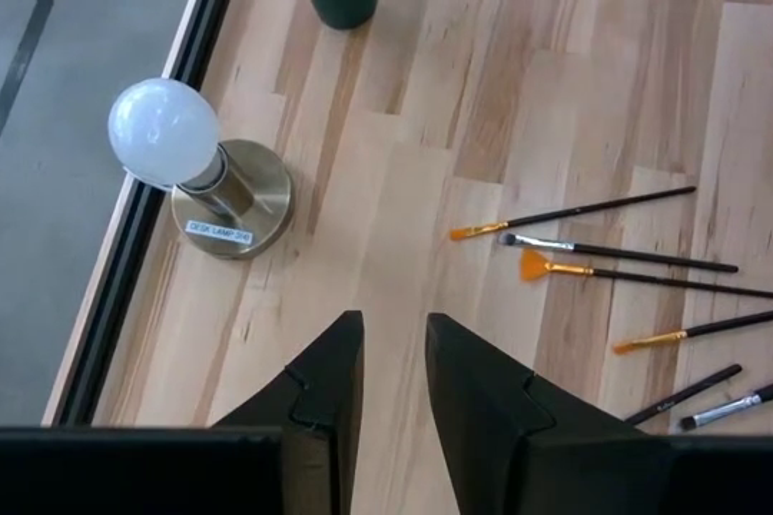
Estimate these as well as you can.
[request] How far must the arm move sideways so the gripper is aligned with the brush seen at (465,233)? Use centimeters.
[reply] Right by 7.4 centimeters
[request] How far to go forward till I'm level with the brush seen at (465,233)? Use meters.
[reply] 0.236 meters
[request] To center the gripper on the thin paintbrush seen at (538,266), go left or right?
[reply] Right
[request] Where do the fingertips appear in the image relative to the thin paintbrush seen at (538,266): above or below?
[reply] Below
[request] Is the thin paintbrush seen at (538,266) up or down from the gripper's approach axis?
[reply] Down
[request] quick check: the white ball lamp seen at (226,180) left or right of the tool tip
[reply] Left
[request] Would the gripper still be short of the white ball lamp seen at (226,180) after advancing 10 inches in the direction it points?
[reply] No
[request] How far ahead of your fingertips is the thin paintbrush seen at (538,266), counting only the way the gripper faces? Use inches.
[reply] 8.5 inches
